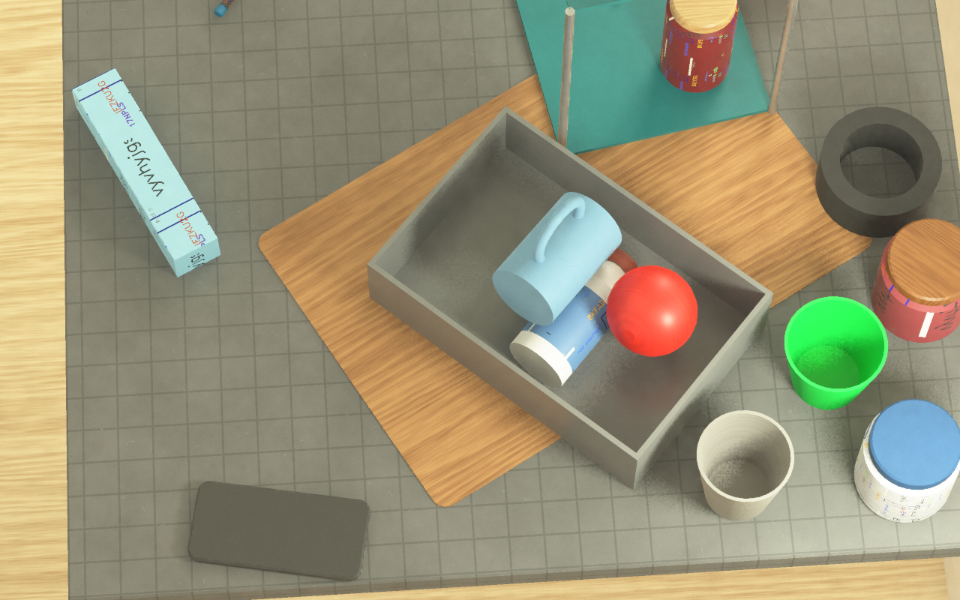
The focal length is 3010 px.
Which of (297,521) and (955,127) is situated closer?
(297,521)

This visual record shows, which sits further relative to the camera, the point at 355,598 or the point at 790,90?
the point at 355,598

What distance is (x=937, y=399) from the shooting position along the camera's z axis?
8.870ft

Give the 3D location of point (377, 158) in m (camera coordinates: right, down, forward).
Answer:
(-0.095, -0.131, 2.797)

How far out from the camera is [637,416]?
2.692m

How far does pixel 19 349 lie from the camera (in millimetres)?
3721

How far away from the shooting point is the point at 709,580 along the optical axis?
11.826 feet

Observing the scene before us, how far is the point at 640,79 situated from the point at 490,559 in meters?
0.490

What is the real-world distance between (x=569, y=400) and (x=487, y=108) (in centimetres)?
30.3

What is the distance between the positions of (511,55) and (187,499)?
52.9 cm

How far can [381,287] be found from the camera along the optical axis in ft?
8.843

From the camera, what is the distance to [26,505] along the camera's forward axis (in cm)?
364.0

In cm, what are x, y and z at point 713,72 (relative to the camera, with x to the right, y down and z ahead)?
(21.6, -21.0, 278.1)

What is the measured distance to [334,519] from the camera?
2.649m

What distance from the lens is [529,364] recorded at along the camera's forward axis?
8.818ft

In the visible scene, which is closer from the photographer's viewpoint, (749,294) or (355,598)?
(749,294)

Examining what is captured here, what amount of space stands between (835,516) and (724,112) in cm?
40.5
